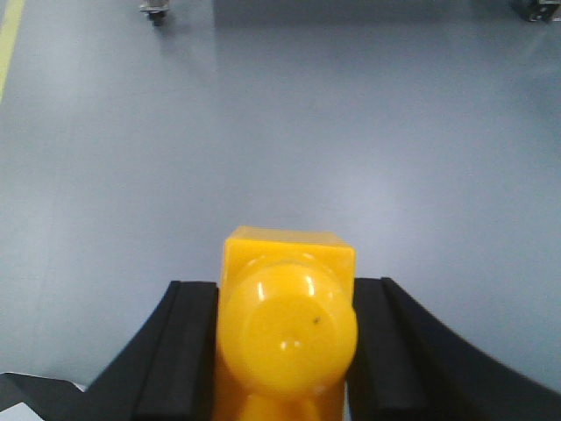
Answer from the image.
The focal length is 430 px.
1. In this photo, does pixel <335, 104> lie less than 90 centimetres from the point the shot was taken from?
No.
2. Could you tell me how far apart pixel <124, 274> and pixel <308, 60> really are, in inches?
Straight line: 36.1 inches.
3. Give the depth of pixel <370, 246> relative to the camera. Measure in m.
Somewhere near 1.196 metres.
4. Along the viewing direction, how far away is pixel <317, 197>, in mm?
It's roughly 1253 millimetres from the lens.
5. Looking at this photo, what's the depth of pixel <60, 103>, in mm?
I'd estimate 1335 millimetres.
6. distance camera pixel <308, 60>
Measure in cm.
150.1 centimetres.
